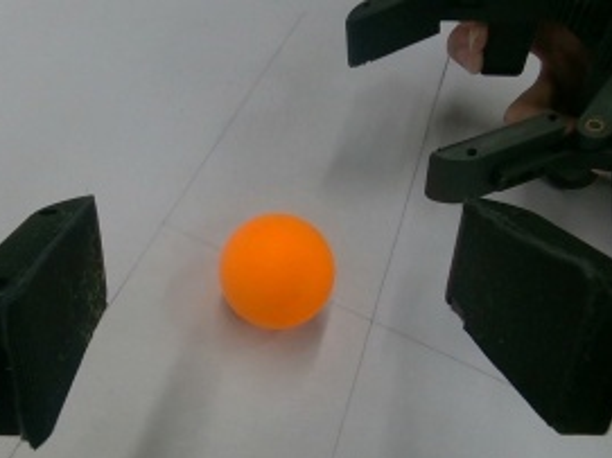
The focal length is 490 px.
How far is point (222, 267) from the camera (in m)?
0.165
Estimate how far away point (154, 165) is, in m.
0.215
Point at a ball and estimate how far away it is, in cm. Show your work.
Pixel: (276, 271)
Endpoints: (277, 213), (277, 330)
Size in pixels = 330 − 213 = 117 px
True size ≈ 4.0 cm
Depth = focal length × true size ÷ size in pixels = 490 × 4.0 ÷ 117 = 16.8 cm
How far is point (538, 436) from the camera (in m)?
0.183
